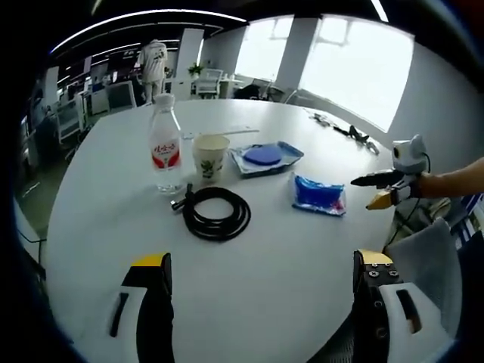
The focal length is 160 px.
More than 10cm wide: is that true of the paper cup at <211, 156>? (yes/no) no
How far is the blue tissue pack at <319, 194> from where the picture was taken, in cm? 33.4cm
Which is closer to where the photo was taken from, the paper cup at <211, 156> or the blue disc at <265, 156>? the paper cup
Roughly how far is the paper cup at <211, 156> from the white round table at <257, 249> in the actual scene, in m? 0.175m
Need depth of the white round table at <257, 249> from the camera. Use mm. 228mm
